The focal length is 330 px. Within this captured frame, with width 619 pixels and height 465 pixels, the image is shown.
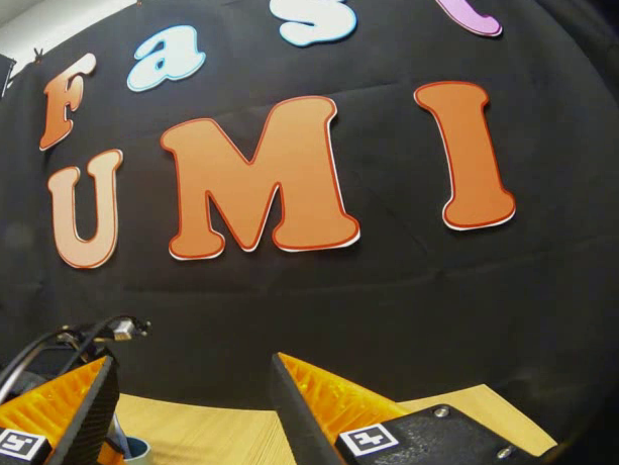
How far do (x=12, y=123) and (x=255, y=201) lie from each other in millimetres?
942

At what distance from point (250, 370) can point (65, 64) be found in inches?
46.46

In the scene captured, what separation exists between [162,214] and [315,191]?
30.3cm

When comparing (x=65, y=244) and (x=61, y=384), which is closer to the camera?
(x=61, y=384)

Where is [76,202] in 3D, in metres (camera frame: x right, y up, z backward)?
(-0.556, 0.082, -0.626)

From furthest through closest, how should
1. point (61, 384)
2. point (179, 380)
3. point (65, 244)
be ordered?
1. point (65, 244)
2. point (179, 380)
3. point (61, 384)

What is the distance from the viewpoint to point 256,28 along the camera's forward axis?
59.9 centimetres

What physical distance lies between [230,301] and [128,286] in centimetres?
23.3

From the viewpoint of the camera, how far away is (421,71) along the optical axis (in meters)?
0.516

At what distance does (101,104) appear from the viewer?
2.127 feet

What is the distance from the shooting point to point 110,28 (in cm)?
70.4

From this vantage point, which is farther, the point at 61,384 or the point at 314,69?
the point at 314,69

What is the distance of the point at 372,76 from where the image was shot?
536 millimetres

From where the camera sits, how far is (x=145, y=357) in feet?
1.842

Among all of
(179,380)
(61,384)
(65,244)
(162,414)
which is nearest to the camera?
(61,384)

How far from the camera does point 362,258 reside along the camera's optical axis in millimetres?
519

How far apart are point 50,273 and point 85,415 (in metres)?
0.791

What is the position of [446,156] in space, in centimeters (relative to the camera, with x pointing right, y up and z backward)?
(24.4, 13.5, -50.0)

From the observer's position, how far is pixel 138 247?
1.914ft

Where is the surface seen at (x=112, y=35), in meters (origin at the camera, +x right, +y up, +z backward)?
(-0.546, 0.718, -0.693)

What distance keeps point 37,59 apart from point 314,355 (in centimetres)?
148.8

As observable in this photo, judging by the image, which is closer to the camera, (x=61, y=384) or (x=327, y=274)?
(x=61, y=384)

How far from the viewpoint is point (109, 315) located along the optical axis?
1.913 ft
